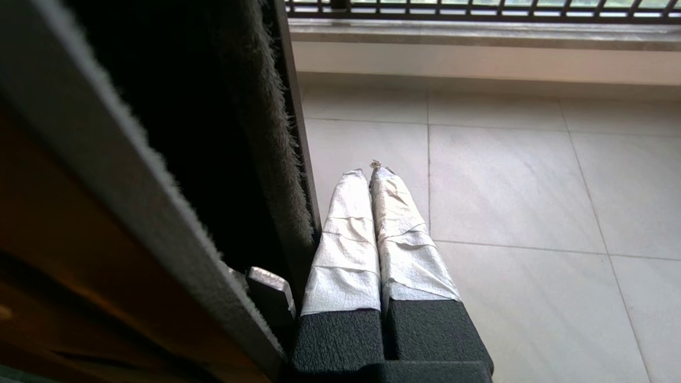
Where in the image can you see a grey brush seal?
[276, 161]

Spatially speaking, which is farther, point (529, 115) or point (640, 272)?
point (529, 115)

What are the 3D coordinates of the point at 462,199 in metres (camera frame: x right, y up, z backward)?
(0.451, -0.030, -1.401)

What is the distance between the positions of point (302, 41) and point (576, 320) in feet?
4.73

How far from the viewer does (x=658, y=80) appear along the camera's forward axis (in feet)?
5.24

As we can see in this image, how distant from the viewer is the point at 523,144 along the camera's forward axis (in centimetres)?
154.2

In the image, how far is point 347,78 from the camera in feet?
5.76

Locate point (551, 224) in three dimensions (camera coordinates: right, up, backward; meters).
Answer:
(0.745, -0.117, -1.322)

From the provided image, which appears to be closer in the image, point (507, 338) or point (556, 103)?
point (507, 338)

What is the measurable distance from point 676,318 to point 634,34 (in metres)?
1.06

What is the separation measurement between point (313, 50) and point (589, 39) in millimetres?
1104

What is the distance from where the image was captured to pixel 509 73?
1.64m

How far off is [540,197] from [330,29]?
106.0 centimetres

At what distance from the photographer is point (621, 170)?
144.3 centimetres

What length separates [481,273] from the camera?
1.23 meters

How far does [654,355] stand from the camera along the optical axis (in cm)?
105.5

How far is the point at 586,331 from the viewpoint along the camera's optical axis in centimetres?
110.4

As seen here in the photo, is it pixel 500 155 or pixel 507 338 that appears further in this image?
pixel 500 155
